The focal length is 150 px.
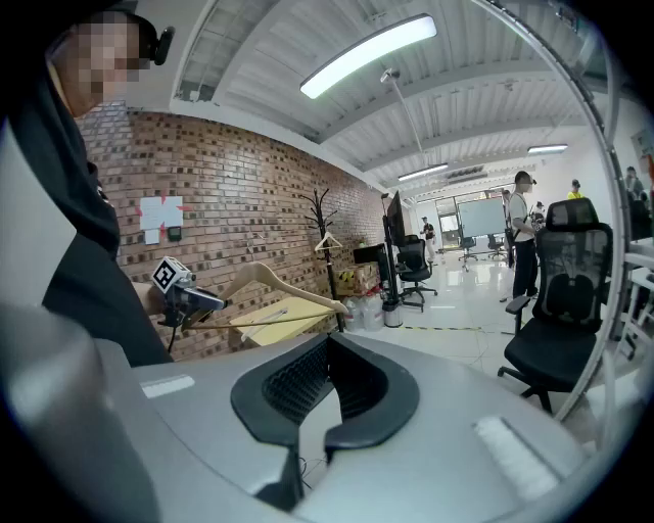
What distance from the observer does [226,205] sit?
3.407ft

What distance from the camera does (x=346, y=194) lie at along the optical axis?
2.451 m

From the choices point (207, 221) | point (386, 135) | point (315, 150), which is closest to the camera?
point (207, 221)

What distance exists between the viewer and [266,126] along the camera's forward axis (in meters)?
1.327

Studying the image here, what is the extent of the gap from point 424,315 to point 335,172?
2502 mm

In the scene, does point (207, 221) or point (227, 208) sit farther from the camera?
point (227, 208)

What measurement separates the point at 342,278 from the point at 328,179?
1.435 m

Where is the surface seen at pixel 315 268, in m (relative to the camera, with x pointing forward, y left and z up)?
(1.737, 0.161, -0.094)

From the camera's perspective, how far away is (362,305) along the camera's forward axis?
182.0cm

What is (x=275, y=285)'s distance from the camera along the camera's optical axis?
1.192 feet

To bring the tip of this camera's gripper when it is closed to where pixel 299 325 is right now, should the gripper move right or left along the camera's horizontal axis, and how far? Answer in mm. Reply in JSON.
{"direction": "left", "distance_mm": 156}

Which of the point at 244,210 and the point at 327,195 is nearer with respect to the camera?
the point at 244,210

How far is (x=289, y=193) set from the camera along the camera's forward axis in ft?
5.059

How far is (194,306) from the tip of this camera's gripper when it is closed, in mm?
363

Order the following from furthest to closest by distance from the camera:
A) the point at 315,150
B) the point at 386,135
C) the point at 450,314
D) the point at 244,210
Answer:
the point at 386,135 > the point at 315,150 > the point at 450,314 > the point at 244,210

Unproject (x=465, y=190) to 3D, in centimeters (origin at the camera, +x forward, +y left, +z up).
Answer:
(370.2, -431.7, 220.8)

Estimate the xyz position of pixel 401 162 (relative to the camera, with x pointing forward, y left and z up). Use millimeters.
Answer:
(3162, -1726, 2341)

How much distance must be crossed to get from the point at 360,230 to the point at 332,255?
949 millimetres

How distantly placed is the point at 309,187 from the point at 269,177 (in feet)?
1.804

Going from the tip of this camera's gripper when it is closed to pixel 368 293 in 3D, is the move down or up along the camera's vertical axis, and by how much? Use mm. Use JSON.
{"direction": "down", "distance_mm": 362}

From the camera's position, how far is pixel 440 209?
4.298 metres

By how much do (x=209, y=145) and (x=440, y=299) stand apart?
11.129 feet

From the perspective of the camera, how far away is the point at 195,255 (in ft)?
2.804

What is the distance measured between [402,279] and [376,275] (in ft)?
2.065

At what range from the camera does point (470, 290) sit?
6.741 ft

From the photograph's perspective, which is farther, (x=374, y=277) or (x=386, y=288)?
(x=386, y=288)

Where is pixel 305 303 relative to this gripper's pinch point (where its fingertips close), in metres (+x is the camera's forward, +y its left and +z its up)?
(1.070, 0.185, -0.293)
